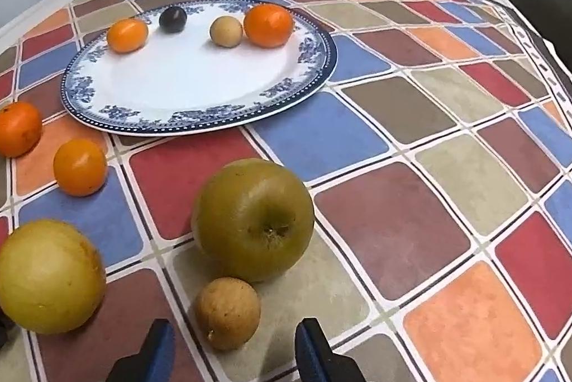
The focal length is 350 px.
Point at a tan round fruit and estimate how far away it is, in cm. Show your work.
Pixel: (228, 305)
Edge pixels: (215, 279), (241, 344)
Apparent span = sqrt((241 - 215)^2 + (344 - 279)^2) = 70 px
Actual span: about 2.6 cm
Distance from the camera = focal length * actual span / apparent span = 350 * 2.6 / 70 = 13.0 cm
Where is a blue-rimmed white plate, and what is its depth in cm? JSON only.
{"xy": [178, 85], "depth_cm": 22.5}
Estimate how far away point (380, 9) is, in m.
0.31
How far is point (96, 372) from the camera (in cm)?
13.1
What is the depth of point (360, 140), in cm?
19.3
